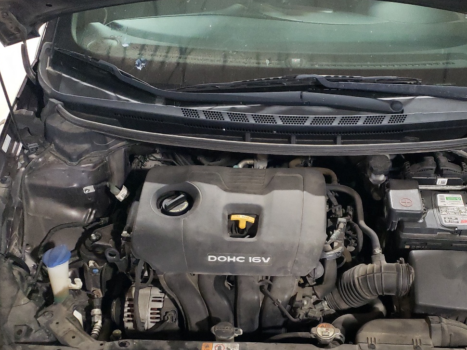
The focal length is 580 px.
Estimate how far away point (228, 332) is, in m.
1.213
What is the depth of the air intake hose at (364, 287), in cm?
142.0
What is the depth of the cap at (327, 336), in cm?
122.5
